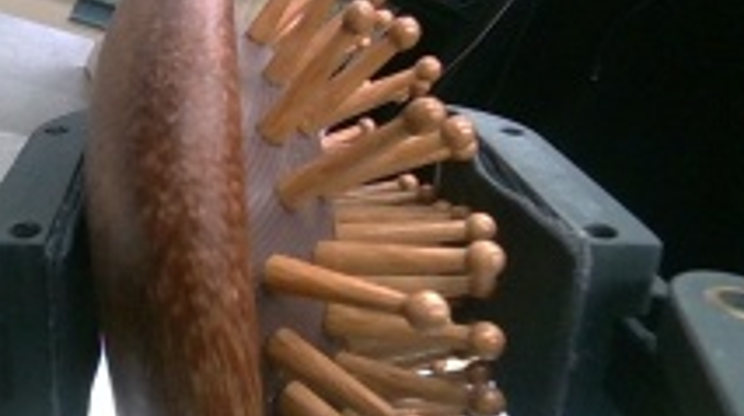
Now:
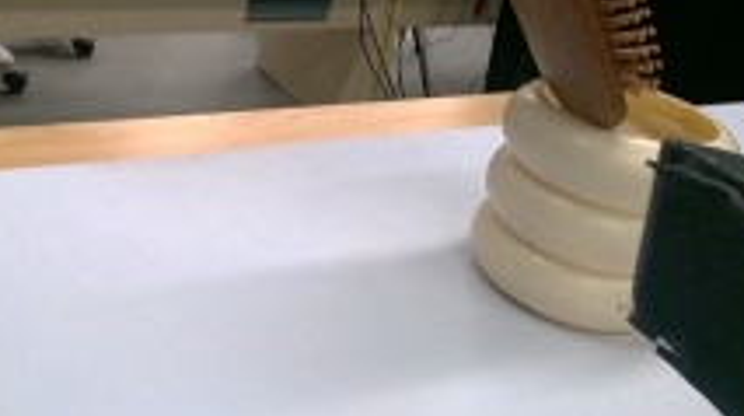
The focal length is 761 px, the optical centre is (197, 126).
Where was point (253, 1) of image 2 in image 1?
[83, 1]
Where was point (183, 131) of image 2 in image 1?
out of view
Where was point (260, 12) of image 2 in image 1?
[89, 16]
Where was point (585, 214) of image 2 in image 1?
out of view
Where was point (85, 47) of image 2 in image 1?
out of view
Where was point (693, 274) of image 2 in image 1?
on the gripper
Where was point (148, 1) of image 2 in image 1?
out of view
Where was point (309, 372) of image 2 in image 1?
out of view
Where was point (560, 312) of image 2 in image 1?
out of view
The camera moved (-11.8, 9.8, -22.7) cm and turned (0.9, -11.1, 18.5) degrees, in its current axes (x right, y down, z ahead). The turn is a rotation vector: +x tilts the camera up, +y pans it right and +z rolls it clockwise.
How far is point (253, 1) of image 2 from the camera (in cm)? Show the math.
Match in image 1: (83, 1)
Lens distortion: small
Corrected for the turn = (83, 1) rotated by (-0.9, 11.1, -18.5) degrees = (198, 33)
Disparity in x = 198 − 253 = -55 px
Pixels from centre = 198 − 197 = 1 px
Depth = (focal length × move right − pixels from centre × move ahead) / disparity = (761 × (-11.8) − 1 × (-22.7)) / (-55) = (-8979.8 − (-22.7)) / (-55) = -8957.1 / (-55) = 162.9 cm
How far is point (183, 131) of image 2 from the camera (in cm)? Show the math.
Match in image 1: out of view, so can't triangulate
Estimated depth ≈ 55.4 cm
